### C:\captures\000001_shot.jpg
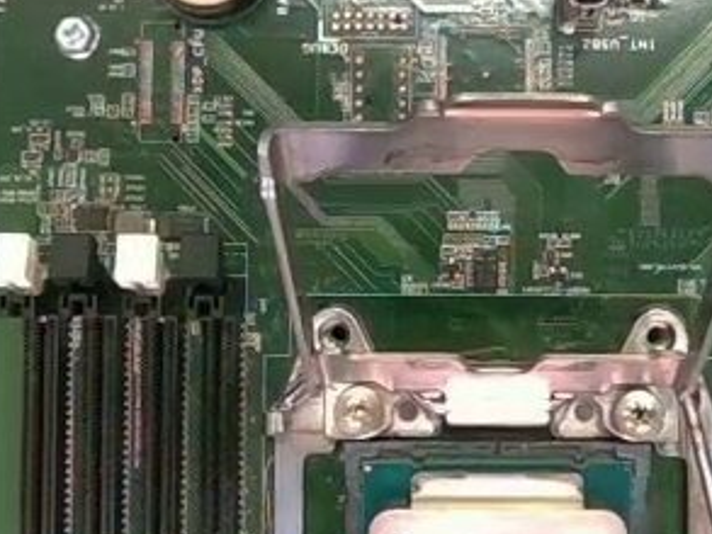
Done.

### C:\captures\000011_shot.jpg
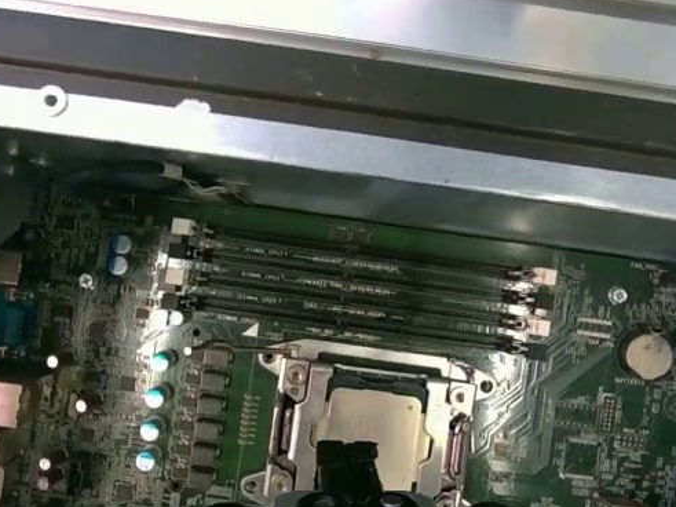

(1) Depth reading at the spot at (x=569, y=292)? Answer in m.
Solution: About 0.241 m.
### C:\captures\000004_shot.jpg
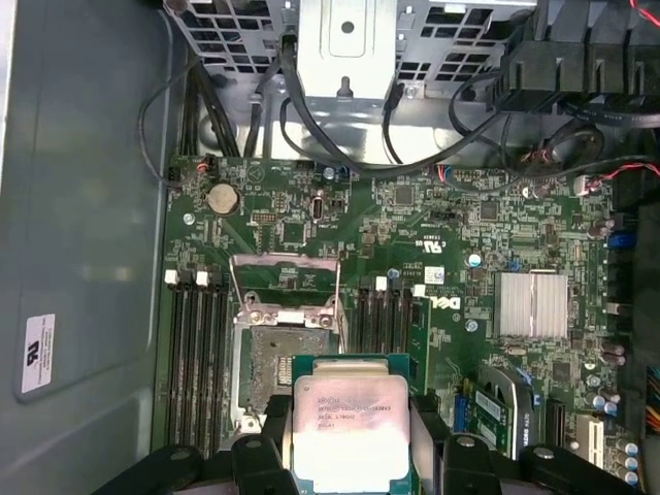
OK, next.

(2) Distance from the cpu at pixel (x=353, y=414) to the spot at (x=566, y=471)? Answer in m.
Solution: About 0.073 m.
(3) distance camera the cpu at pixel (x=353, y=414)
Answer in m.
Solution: About 0.152 m.
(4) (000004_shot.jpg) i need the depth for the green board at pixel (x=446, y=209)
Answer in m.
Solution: About 0.278 m.
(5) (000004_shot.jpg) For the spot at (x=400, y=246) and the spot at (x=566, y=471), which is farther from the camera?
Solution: The spot at (x=400, y=246).
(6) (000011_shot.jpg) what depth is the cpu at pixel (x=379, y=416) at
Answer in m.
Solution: About 0.227 m.
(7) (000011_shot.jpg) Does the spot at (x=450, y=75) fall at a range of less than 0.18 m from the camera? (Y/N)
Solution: Y.
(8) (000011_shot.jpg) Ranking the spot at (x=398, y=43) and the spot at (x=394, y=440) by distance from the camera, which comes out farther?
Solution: The spot at (x=398, y=43).
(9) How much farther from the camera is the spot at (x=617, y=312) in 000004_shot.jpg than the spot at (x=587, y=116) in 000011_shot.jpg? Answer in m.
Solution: 0.177 m.
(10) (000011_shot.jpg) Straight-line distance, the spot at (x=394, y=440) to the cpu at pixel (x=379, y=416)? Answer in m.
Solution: About 0.011 m.
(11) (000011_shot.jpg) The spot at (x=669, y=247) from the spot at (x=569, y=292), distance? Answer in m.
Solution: About 0.048 m.
